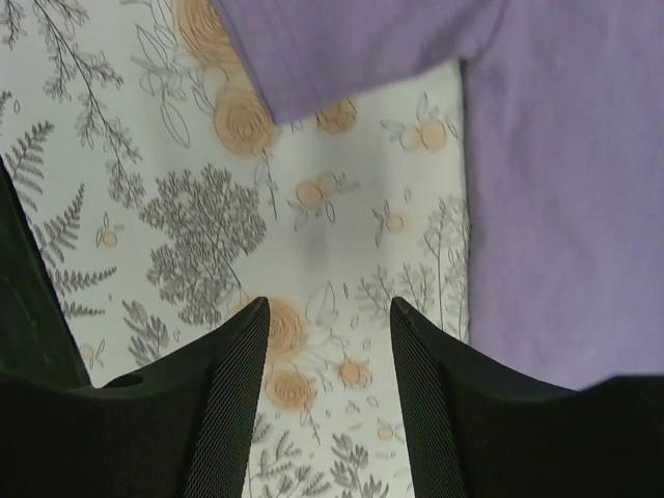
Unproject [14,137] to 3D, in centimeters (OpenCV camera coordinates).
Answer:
(-14.4, -5.3, 18.2)

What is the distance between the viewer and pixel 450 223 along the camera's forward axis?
191mm

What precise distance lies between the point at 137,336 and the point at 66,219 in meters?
0.07

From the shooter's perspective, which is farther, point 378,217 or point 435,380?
point 378,217

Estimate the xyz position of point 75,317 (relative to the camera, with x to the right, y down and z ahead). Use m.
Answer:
(-0.139, 0.035, 0.219)

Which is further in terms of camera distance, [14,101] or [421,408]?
[14,101]

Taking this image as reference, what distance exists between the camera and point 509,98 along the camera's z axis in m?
0.17

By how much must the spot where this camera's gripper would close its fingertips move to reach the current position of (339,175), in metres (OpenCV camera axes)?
(0.005, -0.054, 0.035)

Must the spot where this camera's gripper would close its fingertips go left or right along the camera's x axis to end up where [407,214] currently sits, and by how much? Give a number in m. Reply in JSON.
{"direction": "right", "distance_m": 0.036}

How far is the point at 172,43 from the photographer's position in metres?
0.17

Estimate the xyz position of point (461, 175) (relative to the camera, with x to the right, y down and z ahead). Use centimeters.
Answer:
(5.8, -3.5, 18.3)

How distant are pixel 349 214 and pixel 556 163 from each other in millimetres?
95

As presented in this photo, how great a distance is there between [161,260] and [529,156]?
18.1cm

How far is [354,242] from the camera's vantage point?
7.74 inches

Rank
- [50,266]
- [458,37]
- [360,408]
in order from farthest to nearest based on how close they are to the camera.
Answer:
[360,408] > [50,266] > [458,37]

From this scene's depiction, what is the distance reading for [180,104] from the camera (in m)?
0.17

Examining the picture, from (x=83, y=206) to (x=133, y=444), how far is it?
6.91 inches

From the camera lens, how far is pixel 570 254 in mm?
195

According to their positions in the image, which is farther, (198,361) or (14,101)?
(14,101)

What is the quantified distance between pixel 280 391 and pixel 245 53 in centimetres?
17.5

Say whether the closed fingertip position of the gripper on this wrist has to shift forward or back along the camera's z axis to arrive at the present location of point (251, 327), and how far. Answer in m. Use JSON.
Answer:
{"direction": "back", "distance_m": 0.034}

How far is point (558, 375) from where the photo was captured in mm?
222

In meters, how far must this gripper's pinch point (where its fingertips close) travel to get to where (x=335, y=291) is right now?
0.06

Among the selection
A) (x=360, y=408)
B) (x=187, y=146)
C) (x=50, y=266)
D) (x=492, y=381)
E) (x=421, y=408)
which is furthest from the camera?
(x=360, y=408)

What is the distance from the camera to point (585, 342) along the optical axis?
21.4 cm

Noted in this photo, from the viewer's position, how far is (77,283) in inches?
8.29

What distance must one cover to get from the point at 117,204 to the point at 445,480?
0.18 m
